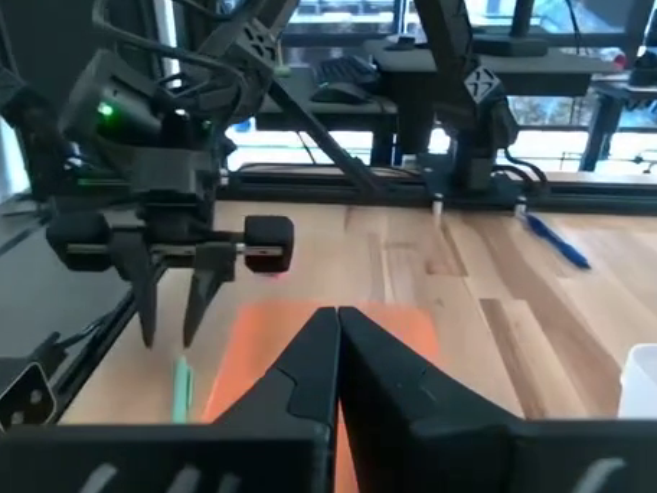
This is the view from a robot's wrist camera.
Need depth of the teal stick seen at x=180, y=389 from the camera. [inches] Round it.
Approximately 13 in.
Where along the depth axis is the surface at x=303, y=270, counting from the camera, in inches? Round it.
Approximately 20 in.
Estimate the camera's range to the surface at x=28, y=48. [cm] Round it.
Approximately 243 cm.
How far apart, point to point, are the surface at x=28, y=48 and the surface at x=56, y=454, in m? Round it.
Approximately 3.10 m.
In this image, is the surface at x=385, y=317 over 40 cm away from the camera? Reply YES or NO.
NO.
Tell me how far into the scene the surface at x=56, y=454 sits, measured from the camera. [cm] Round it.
Approximately 3 cm.
